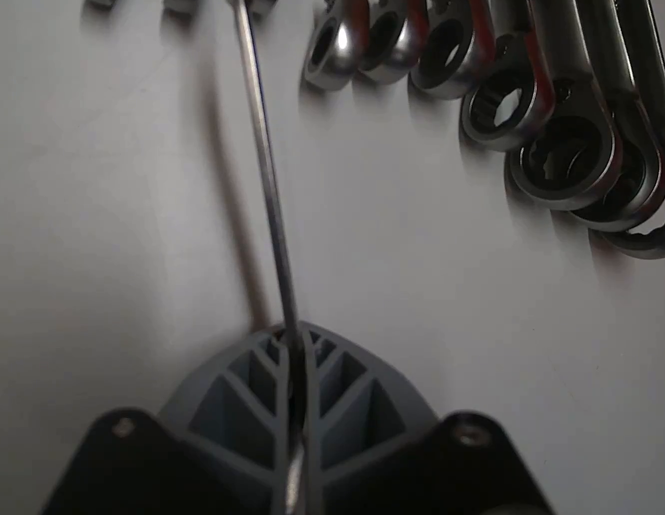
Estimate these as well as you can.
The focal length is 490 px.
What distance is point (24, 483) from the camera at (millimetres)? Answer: 98 mm
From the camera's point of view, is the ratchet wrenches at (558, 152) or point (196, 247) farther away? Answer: the ratchet wrenches at (558, 152)
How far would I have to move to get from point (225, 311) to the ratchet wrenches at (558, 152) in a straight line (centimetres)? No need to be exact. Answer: 11 cm
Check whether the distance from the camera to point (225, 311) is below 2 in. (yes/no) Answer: no
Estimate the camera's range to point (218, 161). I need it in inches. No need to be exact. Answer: 5 in
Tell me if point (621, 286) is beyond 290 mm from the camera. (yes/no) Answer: no
